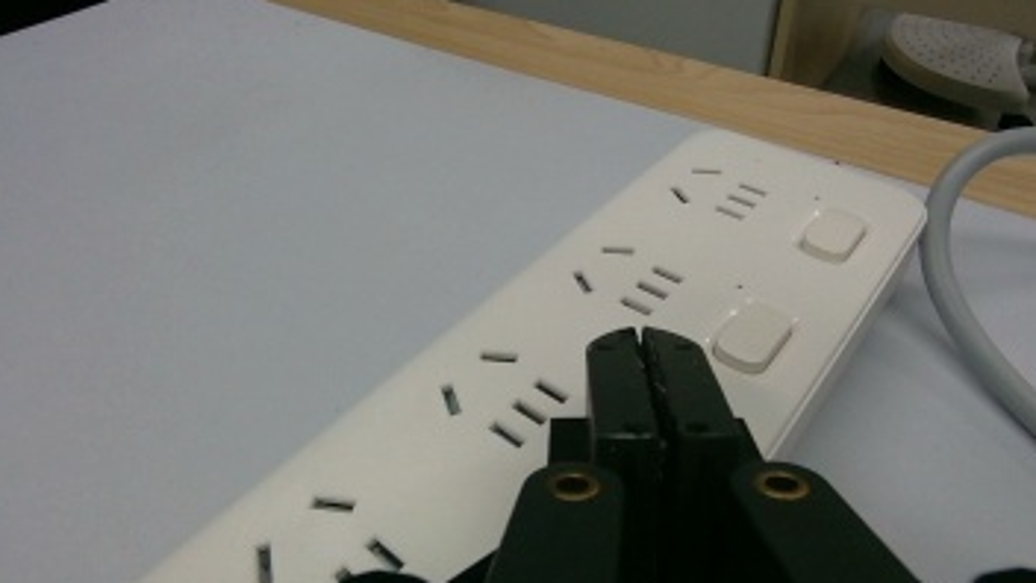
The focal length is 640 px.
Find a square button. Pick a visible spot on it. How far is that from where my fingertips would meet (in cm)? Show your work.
Where the fingertips would meet: pixel (635, 378), depth ≈ 11.2 cm
Square button: pixel (754, 340), depth ≈ 12.9 cm
Ahead = object depth − fingertip depth = 12.9 − 11.2 = 1.7 cm
Right of the fingertips ≈ 2.5 cm
Down from the fingertips ≈ -0.7 cm
Straight-line distance = √(ahead² + right² + down²) = √(1.7² + 2.5² + (-0.7)²) = 3.1 cm
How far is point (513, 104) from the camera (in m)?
0.266
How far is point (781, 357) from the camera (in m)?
0.128
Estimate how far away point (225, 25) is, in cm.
33.8
